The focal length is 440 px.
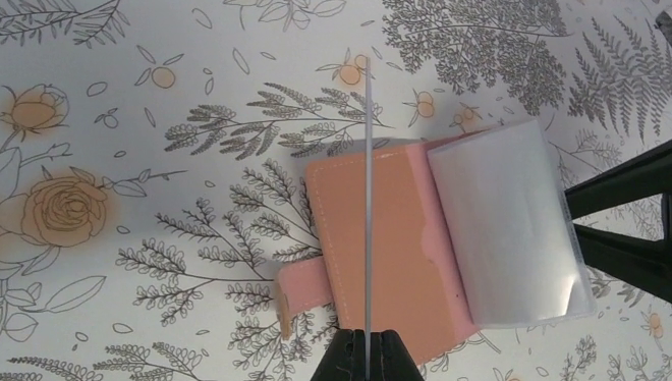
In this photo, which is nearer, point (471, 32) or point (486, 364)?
point (486, 364)

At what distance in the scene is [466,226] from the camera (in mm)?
214

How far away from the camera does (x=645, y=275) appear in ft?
0.581

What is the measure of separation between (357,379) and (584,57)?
320 millimetres

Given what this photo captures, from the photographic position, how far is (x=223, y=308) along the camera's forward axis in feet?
0.603

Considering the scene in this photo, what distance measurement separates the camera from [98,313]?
0.166 meters

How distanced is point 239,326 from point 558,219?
149 millimetres

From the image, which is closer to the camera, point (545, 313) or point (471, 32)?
point (545, 313)

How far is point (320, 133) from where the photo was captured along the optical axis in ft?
0.704

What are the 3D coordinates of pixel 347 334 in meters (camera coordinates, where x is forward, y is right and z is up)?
(0.087, 0.002, -0.029)

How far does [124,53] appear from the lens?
0.185 m

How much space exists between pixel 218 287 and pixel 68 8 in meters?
0.126

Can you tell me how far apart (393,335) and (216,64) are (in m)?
0.156

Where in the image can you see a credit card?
(369, 196)

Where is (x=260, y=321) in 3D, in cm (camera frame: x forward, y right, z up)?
(18.9, -3.2, -5.6)

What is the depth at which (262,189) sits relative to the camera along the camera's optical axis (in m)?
0.199

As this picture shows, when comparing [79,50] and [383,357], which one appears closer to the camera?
[383,357]

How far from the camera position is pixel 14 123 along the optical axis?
16.7 cm
